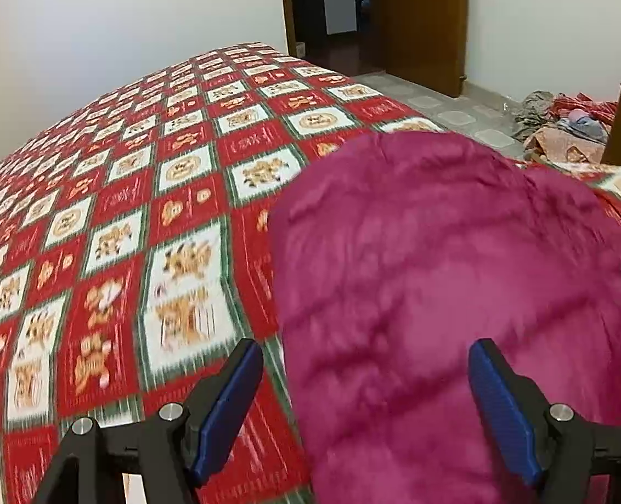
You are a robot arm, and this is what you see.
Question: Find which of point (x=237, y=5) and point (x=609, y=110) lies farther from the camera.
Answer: point (x=237, y=5)

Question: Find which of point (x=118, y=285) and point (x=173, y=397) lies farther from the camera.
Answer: point (x=118, y=285)

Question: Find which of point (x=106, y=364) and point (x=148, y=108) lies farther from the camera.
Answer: point (x=148, y=108)

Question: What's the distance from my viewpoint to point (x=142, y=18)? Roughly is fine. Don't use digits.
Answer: one hundred thirty-four centimetres

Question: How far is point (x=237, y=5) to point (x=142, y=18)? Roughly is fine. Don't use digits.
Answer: fifty-four centimetres

